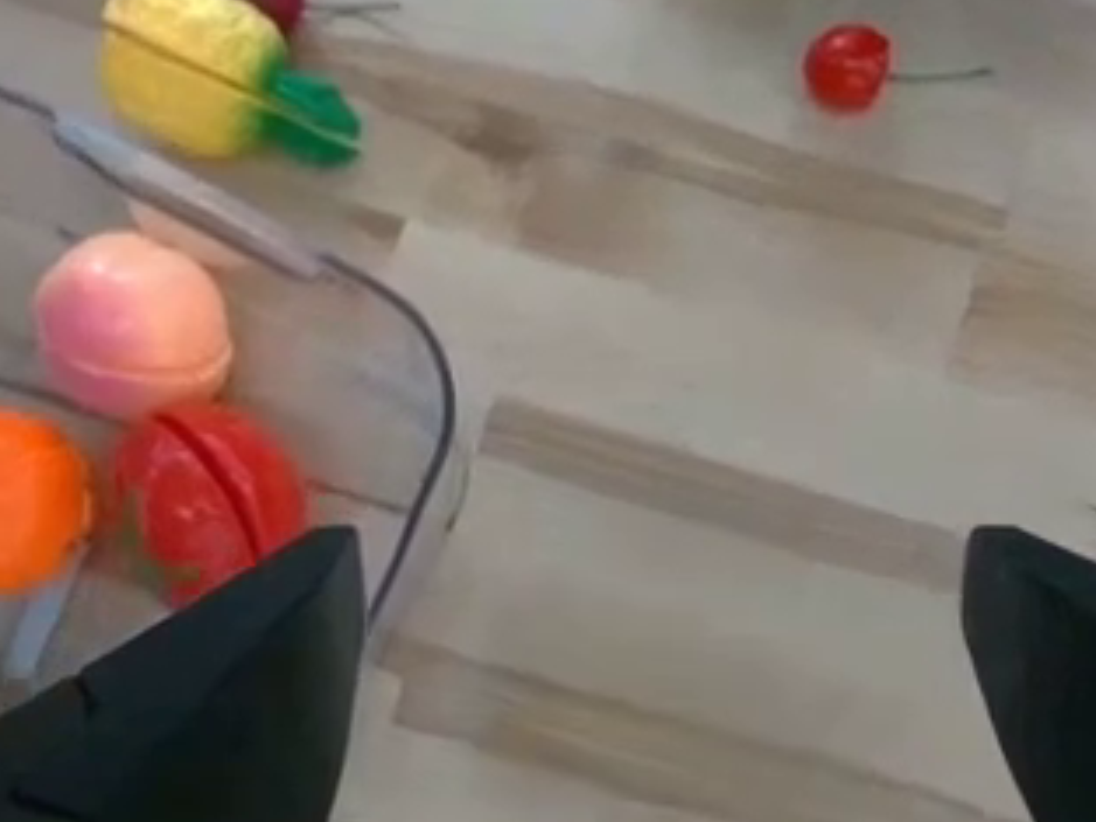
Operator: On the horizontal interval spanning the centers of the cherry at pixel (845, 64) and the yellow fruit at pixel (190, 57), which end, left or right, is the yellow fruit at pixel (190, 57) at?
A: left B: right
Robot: A
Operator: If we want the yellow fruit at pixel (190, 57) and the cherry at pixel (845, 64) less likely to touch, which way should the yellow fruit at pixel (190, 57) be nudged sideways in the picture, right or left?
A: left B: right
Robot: A
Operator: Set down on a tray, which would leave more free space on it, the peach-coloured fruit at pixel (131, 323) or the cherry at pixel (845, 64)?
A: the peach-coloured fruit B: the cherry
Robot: B
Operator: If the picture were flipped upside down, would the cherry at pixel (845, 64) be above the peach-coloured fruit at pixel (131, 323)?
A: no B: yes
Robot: A
